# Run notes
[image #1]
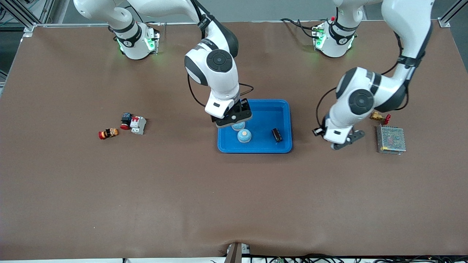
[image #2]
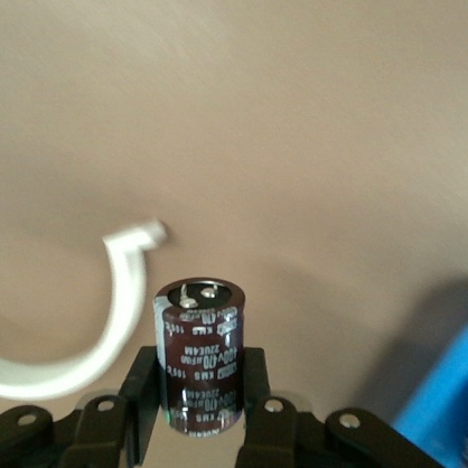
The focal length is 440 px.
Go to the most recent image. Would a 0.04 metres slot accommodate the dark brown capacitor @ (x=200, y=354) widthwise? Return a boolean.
true
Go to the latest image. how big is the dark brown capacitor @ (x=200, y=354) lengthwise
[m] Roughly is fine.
approximately 0.05 metres
